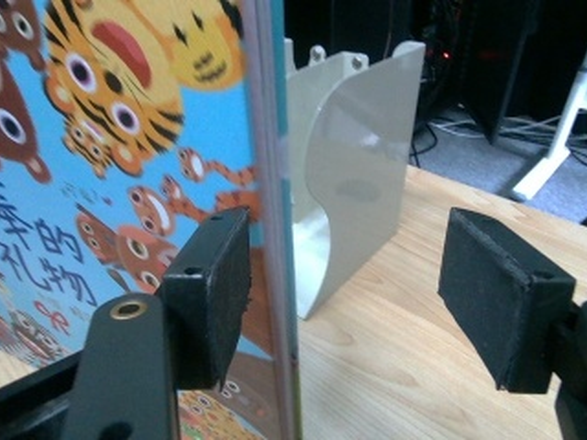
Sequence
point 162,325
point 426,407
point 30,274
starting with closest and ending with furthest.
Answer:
point 162,325 < point 30,274 < point 426,407

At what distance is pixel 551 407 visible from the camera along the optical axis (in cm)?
23.3

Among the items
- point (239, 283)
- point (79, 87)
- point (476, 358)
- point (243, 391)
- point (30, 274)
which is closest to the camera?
point (239, 283)

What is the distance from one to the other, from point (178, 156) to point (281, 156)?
3.0 centimetres

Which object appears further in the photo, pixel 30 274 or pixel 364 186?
pixel 364 186

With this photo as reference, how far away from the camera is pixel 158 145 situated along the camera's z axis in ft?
0.358

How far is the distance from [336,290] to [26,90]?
0.247m

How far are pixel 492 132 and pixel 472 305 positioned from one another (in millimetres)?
1648

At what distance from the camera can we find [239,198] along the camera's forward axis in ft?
0.307

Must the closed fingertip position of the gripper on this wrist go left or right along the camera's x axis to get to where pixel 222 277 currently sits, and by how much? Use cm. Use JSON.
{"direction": "left", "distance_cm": 2.6}

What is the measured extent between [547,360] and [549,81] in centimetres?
194.1

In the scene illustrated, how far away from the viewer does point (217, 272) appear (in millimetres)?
71

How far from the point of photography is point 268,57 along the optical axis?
0.274 ft

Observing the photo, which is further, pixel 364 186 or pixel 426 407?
pixel 364 186

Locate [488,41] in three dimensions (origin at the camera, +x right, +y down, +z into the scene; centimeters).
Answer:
(78.8, -72.1, 156.9)

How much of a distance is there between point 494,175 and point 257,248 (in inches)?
66.25

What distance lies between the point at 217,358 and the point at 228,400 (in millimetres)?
108

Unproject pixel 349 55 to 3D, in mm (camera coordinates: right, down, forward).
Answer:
(46, -133, 320)

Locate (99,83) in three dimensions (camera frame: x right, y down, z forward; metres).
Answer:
(-0.050, -0.036, 0.105)

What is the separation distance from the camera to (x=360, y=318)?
0.973ft

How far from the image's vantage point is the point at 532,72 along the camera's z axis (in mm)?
1624

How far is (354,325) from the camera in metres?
0.292

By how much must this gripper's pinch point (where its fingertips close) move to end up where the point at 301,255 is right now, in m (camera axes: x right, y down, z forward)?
(-0.005, 0.025, 0.244)

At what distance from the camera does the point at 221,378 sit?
2.93 inches

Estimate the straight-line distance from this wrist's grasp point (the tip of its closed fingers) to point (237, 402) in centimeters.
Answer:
9.4

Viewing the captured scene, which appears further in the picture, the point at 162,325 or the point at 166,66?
the point at 166,66

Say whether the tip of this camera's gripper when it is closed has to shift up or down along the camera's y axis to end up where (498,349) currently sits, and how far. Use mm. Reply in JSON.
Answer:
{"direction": "down", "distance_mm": 18}
